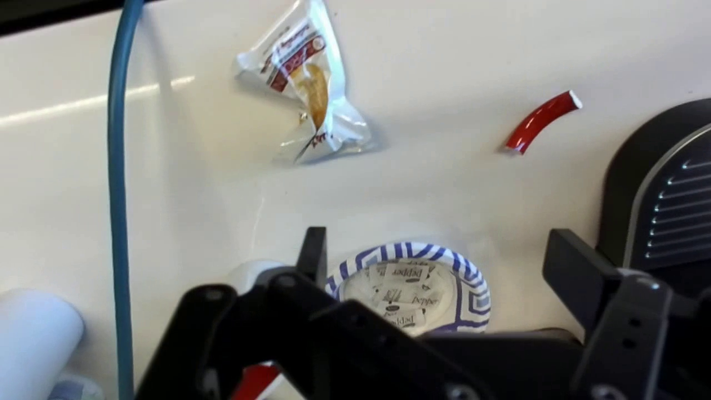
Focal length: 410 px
Q1. The patterned bowl at (411, 251) or the surface at (626, 306), which one's closer? Reply in plain English.
A1. The surface at (626, 306) sits closer.

Q2. Estimate depth: the surface at (20, 146). No need to be exact. Reply in plain English.
A2. 28 centimetres.

Q3. What's the camera's distance to the surface at (145, 158)? No need to be exact. Reply in plain English.
A3. Estimated at 29 centimetres.

